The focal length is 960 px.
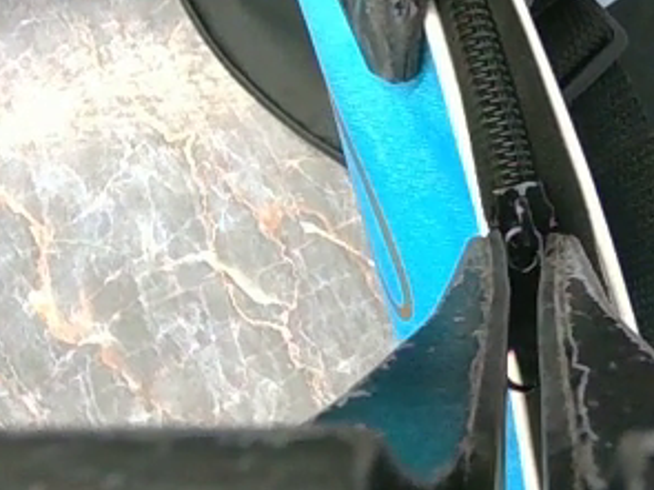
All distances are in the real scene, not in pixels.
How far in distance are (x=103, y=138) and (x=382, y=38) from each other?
10.71 inches

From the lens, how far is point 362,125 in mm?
172

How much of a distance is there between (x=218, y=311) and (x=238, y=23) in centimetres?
11.3

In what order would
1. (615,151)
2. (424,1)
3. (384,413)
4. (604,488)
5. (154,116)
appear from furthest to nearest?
(154,116)
(615,151)
(424,1)
(384,413)
(604,488)

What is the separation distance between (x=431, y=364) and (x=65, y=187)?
1.084 feet

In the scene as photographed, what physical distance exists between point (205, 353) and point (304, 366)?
0.04 meters

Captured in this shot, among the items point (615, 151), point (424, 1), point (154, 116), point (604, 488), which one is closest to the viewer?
point (604, 488)

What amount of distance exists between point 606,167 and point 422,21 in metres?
0.05

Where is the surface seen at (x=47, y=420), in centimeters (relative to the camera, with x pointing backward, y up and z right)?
(-40.5, -6.5, -10.2)

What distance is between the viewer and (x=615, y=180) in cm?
17.3

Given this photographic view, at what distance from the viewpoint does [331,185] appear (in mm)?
393

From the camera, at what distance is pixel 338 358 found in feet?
1.29

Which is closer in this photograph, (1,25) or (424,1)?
(424,1)

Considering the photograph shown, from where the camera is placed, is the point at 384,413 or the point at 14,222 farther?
the point at 14,222

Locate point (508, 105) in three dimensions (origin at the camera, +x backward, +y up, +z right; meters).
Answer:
(-0.139, 0.021, 0.027)

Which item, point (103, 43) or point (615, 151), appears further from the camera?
point (103, 43)

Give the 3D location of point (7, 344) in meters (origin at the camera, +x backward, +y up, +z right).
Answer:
(-0.406, -0.037, -0.118)

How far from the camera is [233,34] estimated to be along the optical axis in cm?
37.7

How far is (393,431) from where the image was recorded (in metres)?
0.08

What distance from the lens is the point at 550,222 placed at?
0.14 m

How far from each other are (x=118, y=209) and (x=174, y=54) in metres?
0.07

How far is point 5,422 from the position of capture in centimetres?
40.6

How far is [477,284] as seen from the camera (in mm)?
118
